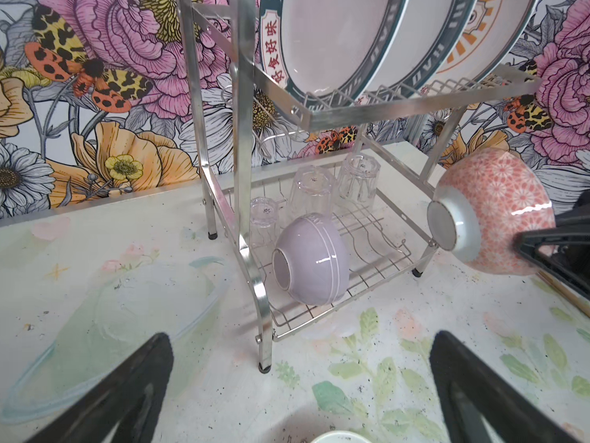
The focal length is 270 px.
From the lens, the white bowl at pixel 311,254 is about 312mm away.
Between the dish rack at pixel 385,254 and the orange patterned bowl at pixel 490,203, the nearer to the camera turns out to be the orange patterned bowl.
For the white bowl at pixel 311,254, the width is 96mm.
